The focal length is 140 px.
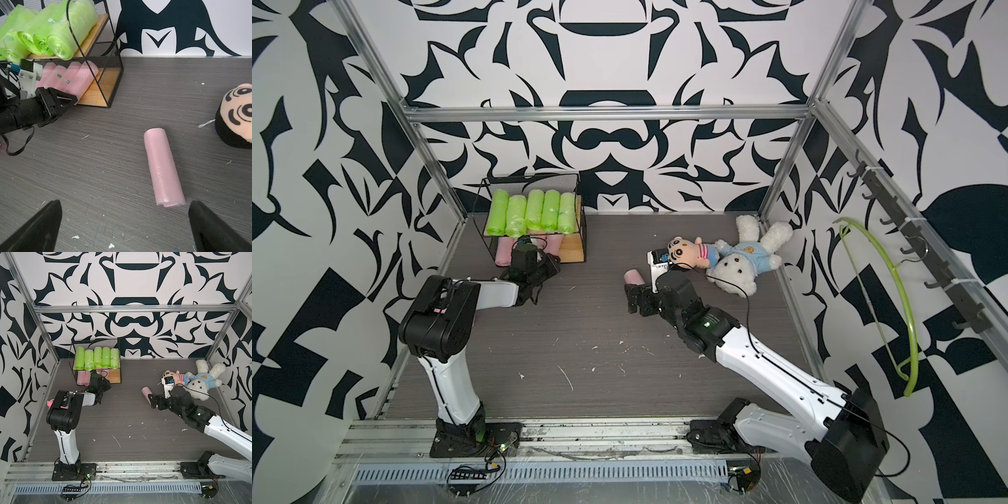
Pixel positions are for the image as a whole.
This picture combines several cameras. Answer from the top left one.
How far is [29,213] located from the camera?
329 mm

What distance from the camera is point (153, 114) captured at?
37.9cm

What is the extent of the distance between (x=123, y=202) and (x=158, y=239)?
8.5cm

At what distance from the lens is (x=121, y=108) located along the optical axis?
41.9cm

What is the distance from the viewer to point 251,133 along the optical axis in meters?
0.222

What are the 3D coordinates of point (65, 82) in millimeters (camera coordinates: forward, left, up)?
(452, 191, 130)

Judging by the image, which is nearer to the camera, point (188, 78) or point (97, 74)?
point (188, 78)

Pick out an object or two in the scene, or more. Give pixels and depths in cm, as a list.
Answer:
- lone pink roll (163,167): 26.2 cm

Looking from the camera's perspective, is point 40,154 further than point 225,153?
Yes

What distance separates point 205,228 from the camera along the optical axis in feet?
0.260

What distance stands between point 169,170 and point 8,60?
42.9 cm

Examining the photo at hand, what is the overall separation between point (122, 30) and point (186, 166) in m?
0.469

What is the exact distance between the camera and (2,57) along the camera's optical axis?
353 mm

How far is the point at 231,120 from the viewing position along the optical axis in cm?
24.5

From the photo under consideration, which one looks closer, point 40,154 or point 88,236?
point 88,236

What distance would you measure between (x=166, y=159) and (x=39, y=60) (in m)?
0.360

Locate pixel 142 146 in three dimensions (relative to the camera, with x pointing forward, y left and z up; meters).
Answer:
(0.342, -0.039, -0.046)

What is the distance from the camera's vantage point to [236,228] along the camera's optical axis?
22.8cm
